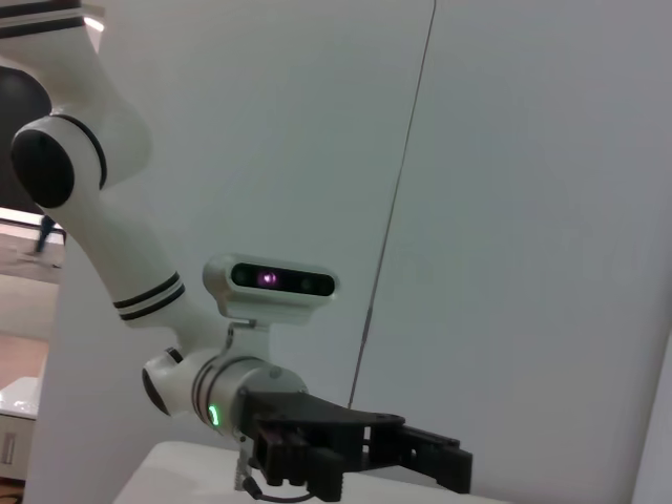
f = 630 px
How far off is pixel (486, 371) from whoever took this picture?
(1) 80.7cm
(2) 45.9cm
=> 1
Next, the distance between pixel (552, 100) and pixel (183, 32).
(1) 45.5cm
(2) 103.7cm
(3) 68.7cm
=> 1
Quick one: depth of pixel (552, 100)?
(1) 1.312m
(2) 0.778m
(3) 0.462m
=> 2
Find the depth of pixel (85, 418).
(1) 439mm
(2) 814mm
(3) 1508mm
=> 2
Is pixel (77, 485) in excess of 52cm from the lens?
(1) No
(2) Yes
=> 2
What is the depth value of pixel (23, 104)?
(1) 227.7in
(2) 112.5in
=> 1
